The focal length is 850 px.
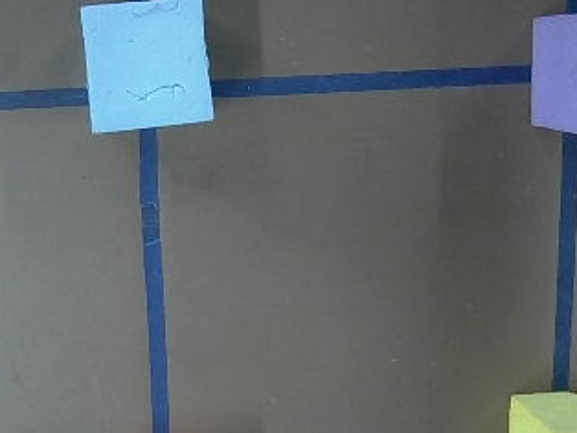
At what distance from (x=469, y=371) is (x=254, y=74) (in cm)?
21.5

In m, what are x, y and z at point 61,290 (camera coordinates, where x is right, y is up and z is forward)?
(-0.129, -0.043, 0.475)

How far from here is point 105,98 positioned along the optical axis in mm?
403

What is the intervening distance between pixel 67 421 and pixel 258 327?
0.410 feet

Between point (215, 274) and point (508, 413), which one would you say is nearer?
point (215, 274)

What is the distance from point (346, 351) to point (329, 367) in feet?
0.045

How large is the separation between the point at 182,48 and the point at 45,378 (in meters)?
0.211

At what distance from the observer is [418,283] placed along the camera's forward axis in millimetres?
506

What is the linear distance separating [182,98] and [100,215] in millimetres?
100

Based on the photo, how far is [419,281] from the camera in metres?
0.506

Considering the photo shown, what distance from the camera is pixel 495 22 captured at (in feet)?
1.596

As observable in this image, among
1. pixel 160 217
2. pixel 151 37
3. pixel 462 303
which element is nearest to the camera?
pixel 151 37

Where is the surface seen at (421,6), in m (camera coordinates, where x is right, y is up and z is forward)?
(0.071, 0.114, 0.479)

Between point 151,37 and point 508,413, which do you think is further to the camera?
point 508,413

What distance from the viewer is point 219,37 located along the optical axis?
465 mm

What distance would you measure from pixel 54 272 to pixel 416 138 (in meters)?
0.217

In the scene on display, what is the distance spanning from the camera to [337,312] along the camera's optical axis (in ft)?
1.647

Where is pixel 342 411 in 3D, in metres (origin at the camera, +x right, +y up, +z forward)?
(0.031, -0.116, 0.513)

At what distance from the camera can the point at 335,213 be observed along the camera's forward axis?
0.492 metres

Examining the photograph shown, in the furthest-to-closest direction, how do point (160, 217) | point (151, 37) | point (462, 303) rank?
point (462, 303), point (160, 217), point (151, 37)

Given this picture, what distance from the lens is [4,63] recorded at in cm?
44.9

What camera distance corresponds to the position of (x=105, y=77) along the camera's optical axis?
40.2 centimetres

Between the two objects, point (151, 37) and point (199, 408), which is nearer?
point (151, 37)
